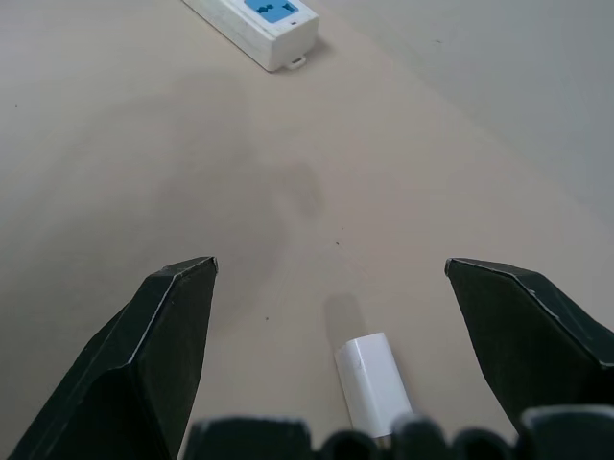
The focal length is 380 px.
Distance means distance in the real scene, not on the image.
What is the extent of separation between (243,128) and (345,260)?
12.6 centimetres

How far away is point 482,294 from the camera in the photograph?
3.41 inches

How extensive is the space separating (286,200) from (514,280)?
20.0 cm

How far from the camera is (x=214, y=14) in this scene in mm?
320

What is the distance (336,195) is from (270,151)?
2.32 inches

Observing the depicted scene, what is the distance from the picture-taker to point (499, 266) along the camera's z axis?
0.276ft

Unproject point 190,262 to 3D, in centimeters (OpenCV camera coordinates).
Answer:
(-2.8, 0.8, 9.7)

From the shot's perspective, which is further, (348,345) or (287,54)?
(287,54)

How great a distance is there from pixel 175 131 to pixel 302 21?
14.0 centimetres

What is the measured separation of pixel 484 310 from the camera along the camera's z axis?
0.085m

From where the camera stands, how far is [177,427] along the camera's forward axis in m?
0.070

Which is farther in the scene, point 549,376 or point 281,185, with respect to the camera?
point 281,185

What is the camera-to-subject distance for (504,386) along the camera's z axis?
0.079 metres

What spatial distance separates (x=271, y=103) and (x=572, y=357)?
28.0cm

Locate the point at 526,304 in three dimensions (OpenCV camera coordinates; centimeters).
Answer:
(4.2, 1.4, 7.1)

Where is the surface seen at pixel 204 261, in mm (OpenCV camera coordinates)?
(-24, 8, 95)

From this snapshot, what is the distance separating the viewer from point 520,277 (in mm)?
75

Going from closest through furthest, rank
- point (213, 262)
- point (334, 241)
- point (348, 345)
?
point (213, 262), point (348, 345), point (334, 241)

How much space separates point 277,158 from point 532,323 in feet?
0.755

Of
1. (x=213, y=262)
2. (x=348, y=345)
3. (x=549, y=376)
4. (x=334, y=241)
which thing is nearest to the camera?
(x=549, y=376)

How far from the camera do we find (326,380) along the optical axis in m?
0.210

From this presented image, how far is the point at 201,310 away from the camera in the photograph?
0.091 metres

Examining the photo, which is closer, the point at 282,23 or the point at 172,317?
the point at 172,317
